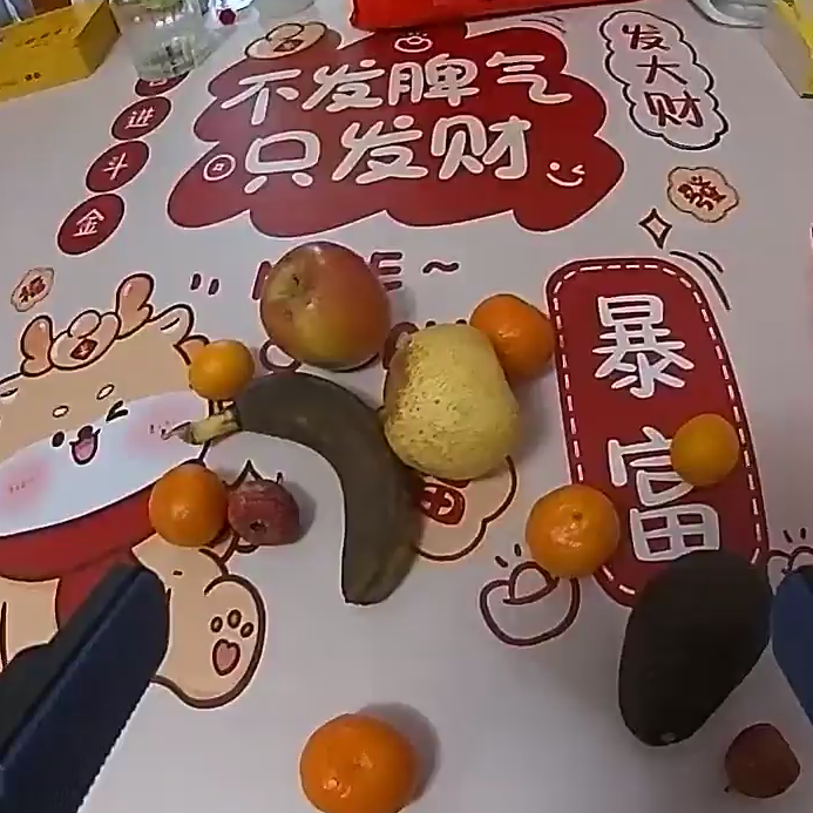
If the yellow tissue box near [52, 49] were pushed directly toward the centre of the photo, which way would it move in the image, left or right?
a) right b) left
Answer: a)
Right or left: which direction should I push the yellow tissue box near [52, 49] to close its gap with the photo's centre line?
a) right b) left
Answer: a)
